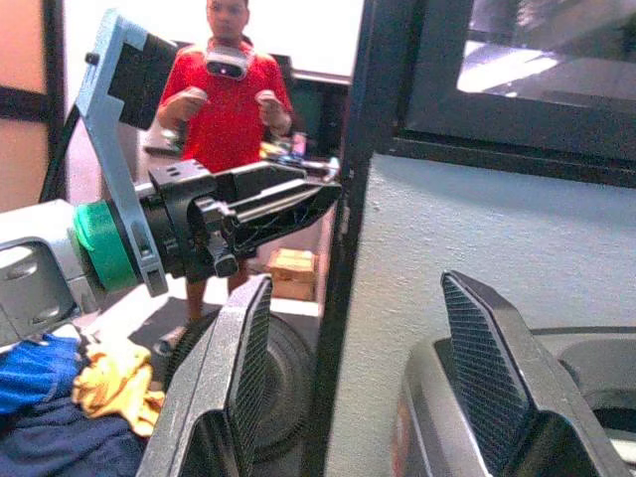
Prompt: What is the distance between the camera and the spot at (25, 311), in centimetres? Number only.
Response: 17.3

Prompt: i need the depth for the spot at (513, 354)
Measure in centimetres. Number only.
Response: 7.7

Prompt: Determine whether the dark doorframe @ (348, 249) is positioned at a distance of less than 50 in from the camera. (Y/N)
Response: Y

